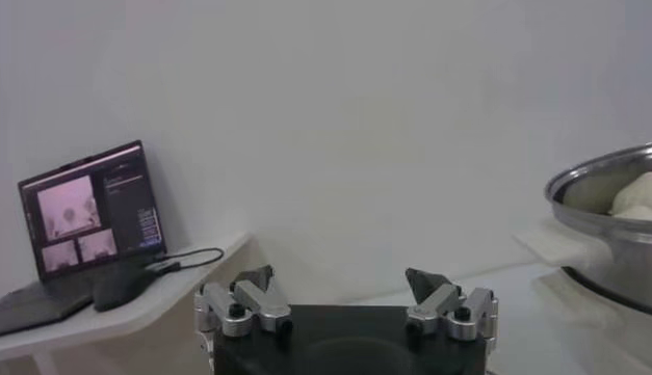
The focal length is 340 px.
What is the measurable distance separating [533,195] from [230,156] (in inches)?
23.66

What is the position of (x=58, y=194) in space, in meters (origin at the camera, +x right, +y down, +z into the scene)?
(-0.617, 0.017, 0.783)

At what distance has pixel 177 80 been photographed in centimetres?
71.6

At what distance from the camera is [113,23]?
0.721m

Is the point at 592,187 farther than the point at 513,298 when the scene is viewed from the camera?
No

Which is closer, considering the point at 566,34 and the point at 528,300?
the point at 528,300

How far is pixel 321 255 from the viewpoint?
71.9 centimetres

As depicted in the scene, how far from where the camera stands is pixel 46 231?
79.8 cm

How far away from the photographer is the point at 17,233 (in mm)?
841

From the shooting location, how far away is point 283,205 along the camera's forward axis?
2.349 ft

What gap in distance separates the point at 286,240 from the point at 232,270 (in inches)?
5.74

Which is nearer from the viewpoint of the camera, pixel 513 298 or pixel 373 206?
pixel 513 298

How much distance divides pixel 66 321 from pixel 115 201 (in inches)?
12.66

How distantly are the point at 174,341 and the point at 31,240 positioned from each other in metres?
0.418

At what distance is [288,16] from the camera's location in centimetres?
65.9

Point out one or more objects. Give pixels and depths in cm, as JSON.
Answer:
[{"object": "laptop", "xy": [88, 221], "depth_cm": 77.0}]

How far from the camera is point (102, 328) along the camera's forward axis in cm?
42.1

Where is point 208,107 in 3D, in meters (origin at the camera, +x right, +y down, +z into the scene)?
(-0.245, -0.167, 0.712)
